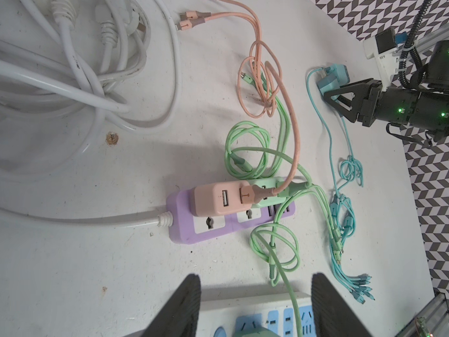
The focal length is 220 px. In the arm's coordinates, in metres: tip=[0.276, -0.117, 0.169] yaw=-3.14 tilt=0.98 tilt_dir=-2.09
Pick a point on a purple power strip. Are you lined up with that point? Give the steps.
Purple power strip: pixel (183, 234)
Spot straight below the gripper: (155, 263)
Error right in the picture: about 0.014 m
Error up in the picture: about 0.024 m
Picture right, in the arm's axes = (cos(yaw), sin(yaw)) = (cos(-3.14), sin(-3.14)) = (-1.000, -0.002)
Picture up, in the arm's axes = (-sin(yaw), cos(yaw)) = (0.002, -1.000)
Move = error right * picture right + error up * picture up = 0.014 * (-1.000, -0.002) + 0.024 * (0.002, -1.000) = (-0.014, -0.024) m
Target = tip + move = (0.276, -0.117) + (-0.014, -0.024) = (0.262, -0.141) m
Length of the move = sqrt((-0.014)^2 + (-0.024)^2) = 0.028 m
Lined up (within 0.02 m)? 0.028 >= 0.02, so no
